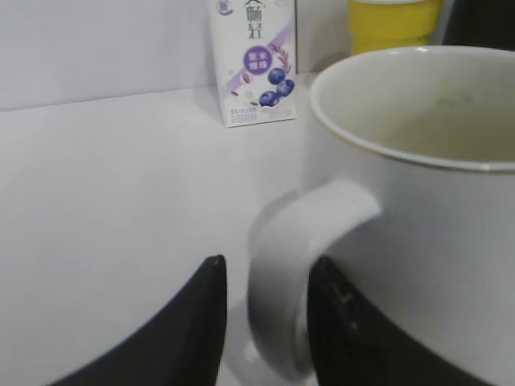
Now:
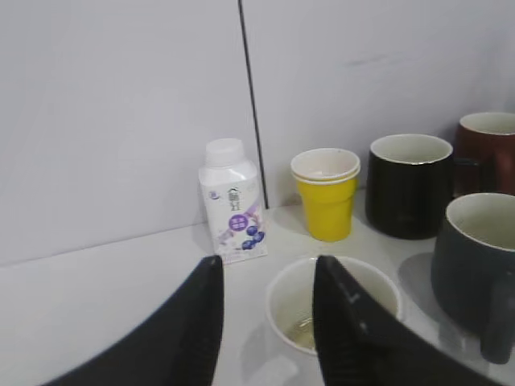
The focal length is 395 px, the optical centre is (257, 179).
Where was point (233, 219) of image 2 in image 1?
[251, 54]
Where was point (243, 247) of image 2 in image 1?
[261, 102]
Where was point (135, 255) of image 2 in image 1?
[114, 113]
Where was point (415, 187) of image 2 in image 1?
out of view
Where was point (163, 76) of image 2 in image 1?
out of view
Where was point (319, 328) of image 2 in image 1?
on the gripper
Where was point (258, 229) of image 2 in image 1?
[286, 75]
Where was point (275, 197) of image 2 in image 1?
[307, 57]
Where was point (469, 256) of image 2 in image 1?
out of view
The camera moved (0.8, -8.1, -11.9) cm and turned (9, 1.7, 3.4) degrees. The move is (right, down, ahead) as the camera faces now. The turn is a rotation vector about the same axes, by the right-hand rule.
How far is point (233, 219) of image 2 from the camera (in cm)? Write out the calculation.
Match in image 1: (251, 54)
Lens distortion: small
Without the rotation = (251, 54) rotated by (-9, -1.7, -3.4) degrees = (234, 120)
Shift in y = 120 - 219 = -99 px
Pixels from centre = 120 - 179 = -59 px
Depth = (focal length * move down - pixels from centre * move ahead) / shift = (395 * (-8.1) - (-59) * (-11.9)) / (-99) = (-3199.5 - 702.1) / (-99) = -3901.6 / (-99) = 39.4 cm
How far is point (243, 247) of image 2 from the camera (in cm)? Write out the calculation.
Match in image 1: (261, 102)
Lens distortion: small
Without the rotation = (261, 102) rotated by (-9, -1.7, -3.4) degrees = (247, 165)
Shift in y = 165 - 247 = -82 px
Pixels from centre = 165 - 179 = -14 px
Depth = (focal length * move down - pixels from centre * move ahead) / shift = (395 * (-8.1) - (-14) * (-11.9)) / (-82) = (-3199.5 - 166.6) / (-82) = -3366.1 / (-82) = 41.0 cm
